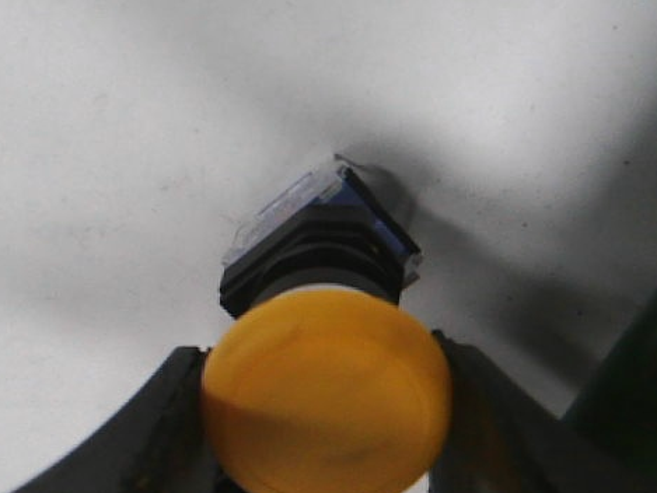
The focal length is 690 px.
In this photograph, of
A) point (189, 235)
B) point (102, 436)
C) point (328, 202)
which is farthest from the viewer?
point (189, 235)

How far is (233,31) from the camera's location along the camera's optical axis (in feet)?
0.497

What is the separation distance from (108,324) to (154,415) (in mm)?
91

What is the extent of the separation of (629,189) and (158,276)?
0.392ft

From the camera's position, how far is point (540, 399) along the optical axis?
19.6 centimetres

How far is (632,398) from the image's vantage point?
11.7cm

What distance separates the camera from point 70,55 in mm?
152

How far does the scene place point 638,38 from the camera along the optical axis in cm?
15.6

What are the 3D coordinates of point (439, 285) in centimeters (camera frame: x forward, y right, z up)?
(17.9, 2.9, -1.0)

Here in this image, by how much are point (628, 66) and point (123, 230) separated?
0.125 m

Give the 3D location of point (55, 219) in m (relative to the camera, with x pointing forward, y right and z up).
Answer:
(0.167, -0.066, 0.007)

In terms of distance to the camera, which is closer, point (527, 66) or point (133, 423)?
point (133, 423)

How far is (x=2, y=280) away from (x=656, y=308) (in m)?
0.148

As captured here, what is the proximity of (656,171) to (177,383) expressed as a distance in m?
0.127

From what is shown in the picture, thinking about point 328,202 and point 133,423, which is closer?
point 133,423

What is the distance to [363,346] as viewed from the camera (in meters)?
0.101

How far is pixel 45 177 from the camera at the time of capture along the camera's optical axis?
0.162 m

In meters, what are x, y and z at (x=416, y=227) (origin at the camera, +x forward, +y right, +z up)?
(0.173, 0.022, 0.005)

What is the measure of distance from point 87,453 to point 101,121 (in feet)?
0.309

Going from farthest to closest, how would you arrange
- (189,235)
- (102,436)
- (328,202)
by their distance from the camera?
1. (189,235)
2. (328,202)
3. (102,436)

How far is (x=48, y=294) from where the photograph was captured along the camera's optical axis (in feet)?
0.574

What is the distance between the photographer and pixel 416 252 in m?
0.153

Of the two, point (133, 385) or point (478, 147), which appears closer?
point (478, 147)
